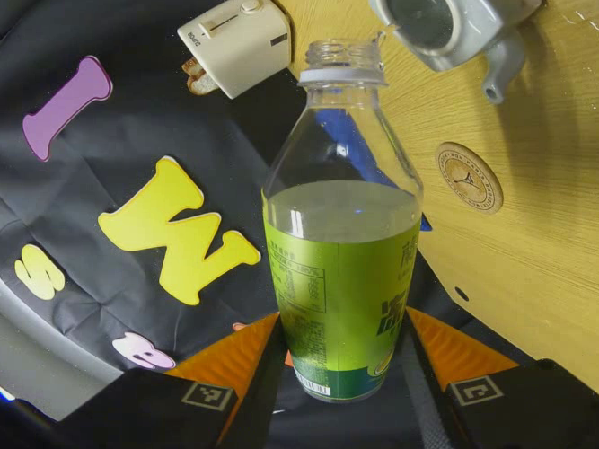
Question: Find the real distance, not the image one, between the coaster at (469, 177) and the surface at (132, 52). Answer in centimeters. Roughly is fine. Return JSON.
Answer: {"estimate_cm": 75}

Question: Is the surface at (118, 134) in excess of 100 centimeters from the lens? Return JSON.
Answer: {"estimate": false}

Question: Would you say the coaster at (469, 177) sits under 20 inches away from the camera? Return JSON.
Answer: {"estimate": true}

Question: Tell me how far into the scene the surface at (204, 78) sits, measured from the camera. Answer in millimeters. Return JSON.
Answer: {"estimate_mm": 498}

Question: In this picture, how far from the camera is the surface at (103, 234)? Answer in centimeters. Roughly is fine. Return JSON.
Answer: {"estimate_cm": 63}

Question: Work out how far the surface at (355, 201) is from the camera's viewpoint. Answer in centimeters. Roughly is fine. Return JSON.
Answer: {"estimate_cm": 9}

